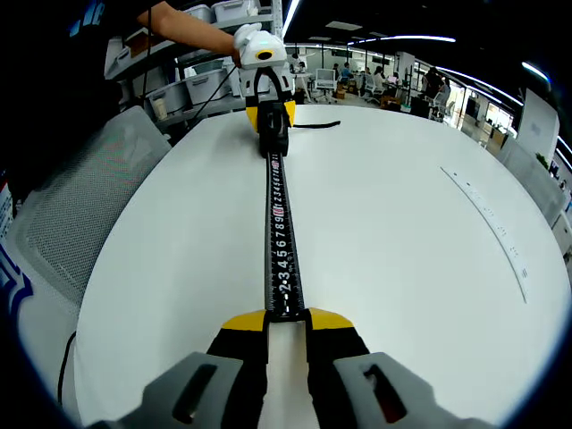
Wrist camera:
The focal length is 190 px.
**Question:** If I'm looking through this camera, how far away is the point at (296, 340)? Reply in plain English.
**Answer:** In camera coordinates, the point at (296, 340) has a depth of 11.1 cm.

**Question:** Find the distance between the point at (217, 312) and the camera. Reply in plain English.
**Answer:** The camera sees the point at (217, 312) at a depth of 12.6 cm.

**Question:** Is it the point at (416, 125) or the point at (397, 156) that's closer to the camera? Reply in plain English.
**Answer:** Out of the point at (416, 125) and the point at (397, 156), closest to the camera is the point at (397, 156).

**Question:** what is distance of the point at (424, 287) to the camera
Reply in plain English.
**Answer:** Measured from the camera, the point at (424, 287) is 12.7 cm away.

